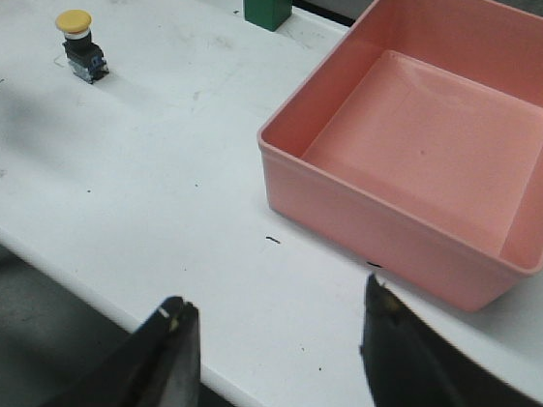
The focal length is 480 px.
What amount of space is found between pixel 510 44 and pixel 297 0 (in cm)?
29.4

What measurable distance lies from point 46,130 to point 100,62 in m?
0.105

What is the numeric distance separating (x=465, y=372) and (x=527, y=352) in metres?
0.392

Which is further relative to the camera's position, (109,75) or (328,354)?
(109,75)

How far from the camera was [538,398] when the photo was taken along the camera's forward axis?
15.18 inches

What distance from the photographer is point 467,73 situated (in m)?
0.593

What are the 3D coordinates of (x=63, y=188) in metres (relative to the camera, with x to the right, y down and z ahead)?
(-0.211, -0.016, 0.485)

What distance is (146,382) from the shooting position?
0.080 m

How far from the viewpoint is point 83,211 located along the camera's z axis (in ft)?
1.541

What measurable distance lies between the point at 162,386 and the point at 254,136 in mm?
463

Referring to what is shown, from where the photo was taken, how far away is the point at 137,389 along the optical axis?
0.250 ft

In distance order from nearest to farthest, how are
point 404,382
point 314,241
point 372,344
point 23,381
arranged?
point 404,382
point 372,344
point 314,241
point 23,381

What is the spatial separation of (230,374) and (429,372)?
0.334 metres

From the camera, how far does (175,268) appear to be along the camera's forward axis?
0.439 meters

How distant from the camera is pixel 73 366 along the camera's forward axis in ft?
3.659

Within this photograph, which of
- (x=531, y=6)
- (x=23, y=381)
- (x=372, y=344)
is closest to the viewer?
(x=372, y=344)

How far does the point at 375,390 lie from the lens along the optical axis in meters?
0.108

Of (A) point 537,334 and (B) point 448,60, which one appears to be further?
(B) point 448,60

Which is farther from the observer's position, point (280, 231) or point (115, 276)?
point (280, 231)

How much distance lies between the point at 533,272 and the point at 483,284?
0.147 ft

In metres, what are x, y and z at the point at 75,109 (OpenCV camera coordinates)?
(-0.226, -0.108, 0.551)

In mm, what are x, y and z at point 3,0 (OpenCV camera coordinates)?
(-375, -284, 666)

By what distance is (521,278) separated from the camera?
0.342 metres
